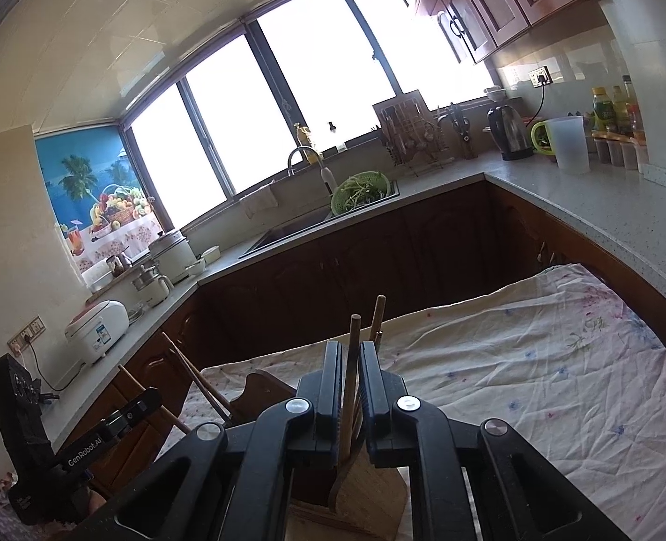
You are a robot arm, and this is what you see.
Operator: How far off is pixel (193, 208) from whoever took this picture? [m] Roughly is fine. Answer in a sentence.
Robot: The range from the camera to pixel (193, 208) is 2.03m.
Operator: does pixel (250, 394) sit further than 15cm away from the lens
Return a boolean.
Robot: True
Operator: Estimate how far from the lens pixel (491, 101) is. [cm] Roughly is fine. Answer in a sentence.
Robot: Along the camera's viewing axis, pixel (491, 101) is 127cm out.
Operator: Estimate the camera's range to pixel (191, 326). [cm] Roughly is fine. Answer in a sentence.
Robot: The camera sees pixel (191, 326) at a depth of 125cm.
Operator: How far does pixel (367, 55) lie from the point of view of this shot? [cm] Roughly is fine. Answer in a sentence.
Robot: Pixel (367, 55) appears at a camera distance of 139cm.
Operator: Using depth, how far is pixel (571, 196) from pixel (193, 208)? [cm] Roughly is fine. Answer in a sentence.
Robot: As the crow flies, pixel (571, 196) to pixel (193, 208) is 228cm.
